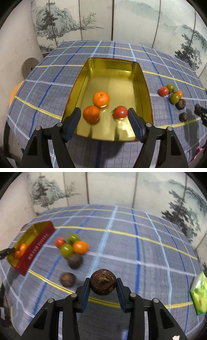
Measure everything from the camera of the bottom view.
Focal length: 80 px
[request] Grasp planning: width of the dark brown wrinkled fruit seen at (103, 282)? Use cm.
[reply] 3.6 cm
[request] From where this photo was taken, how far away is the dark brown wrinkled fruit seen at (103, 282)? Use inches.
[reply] 4.0 in
